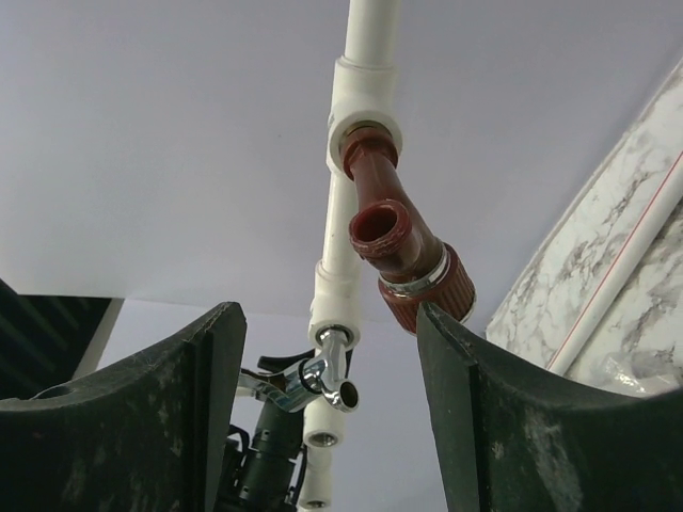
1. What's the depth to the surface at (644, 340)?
50.5 cm
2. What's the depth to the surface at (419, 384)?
100.7 cm
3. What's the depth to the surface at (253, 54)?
53.2 cm
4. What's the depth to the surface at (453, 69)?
54.3 cm
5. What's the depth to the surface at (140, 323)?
101.9 cm
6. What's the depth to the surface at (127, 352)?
97.8 cm
